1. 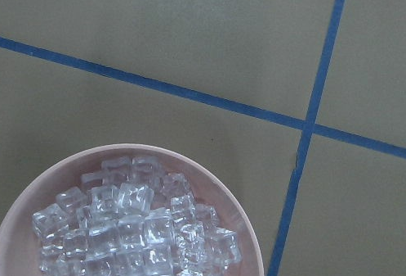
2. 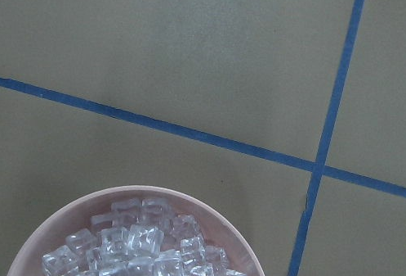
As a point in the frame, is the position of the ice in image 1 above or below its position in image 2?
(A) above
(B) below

(A) above

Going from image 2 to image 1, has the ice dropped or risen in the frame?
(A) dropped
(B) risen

(B) risen

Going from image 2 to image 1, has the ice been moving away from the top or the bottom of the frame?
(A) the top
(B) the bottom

(B) the bottom

